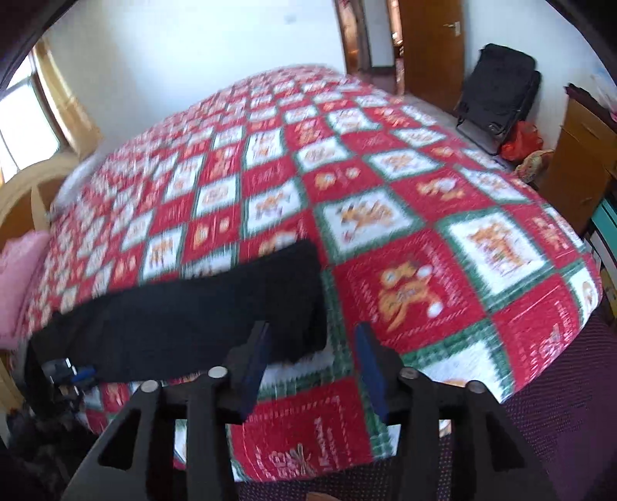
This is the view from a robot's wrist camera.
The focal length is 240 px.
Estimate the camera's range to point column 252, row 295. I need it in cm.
21.1 cm.
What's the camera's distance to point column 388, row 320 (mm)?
148 mm.
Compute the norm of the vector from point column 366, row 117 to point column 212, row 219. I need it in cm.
38.7 cm.
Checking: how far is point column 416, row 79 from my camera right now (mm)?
1836 mm.
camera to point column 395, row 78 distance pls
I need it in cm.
265.4 cm.
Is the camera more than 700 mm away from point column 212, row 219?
No.
